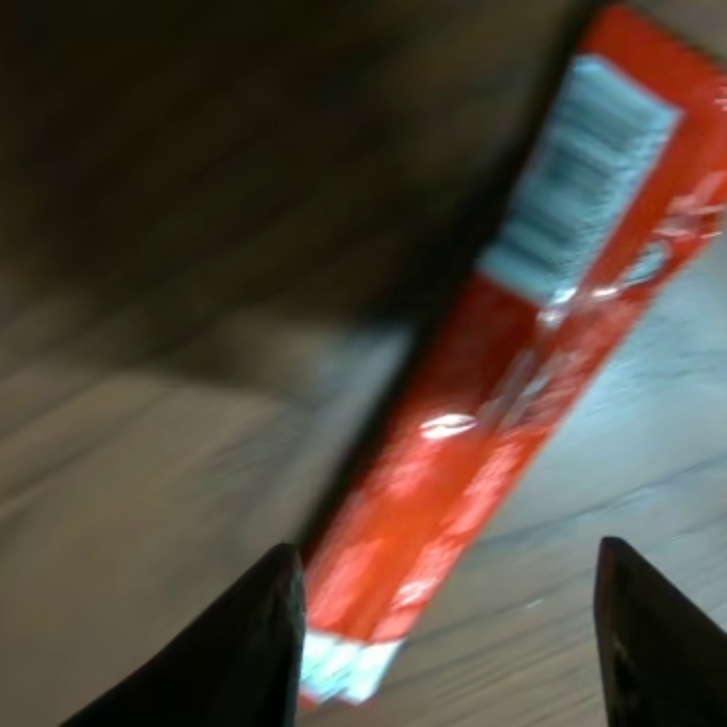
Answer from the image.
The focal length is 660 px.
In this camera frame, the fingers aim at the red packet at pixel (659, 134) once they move up.
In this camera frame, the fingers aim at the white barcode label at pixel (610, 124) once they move up.
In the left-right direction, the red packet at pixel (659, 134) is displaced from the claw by 31mm right.
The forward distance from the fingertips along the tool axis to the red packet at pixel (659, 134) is 26mm.
